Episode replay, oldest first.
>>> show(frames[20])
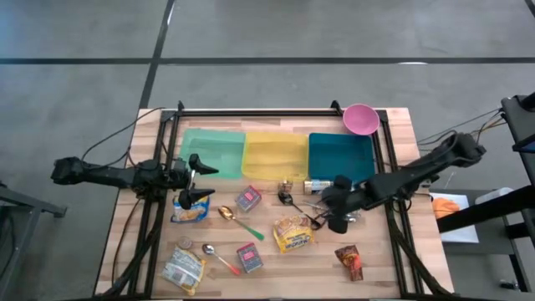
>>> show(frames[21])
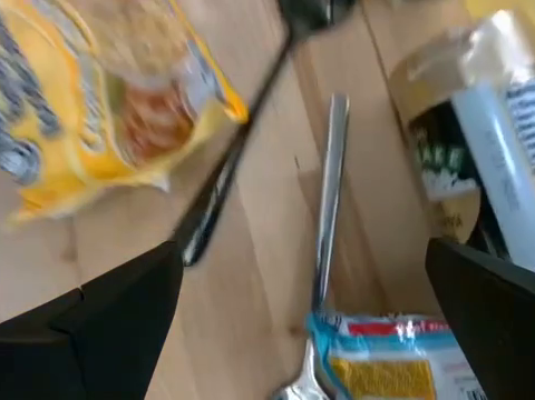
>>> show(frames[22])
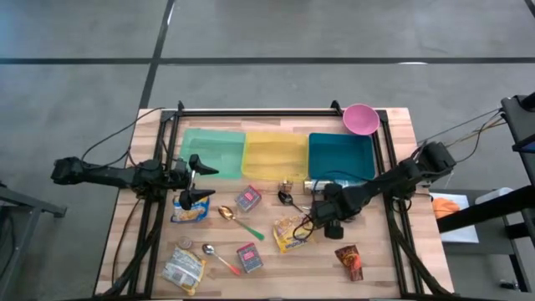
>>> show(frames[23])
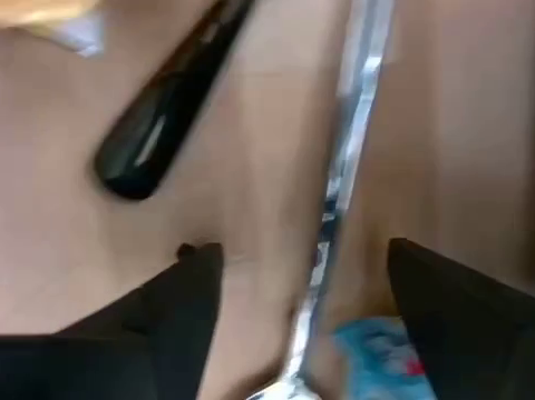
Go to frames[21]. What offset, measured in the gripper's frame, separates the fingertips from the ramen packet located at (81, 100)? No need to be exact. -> Left by 94 millimeters, up by 41 millimeters, forward by 62 millimeters
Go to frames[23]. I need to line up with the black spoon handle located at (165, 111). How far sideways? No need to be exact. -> Left by 40 millimeters
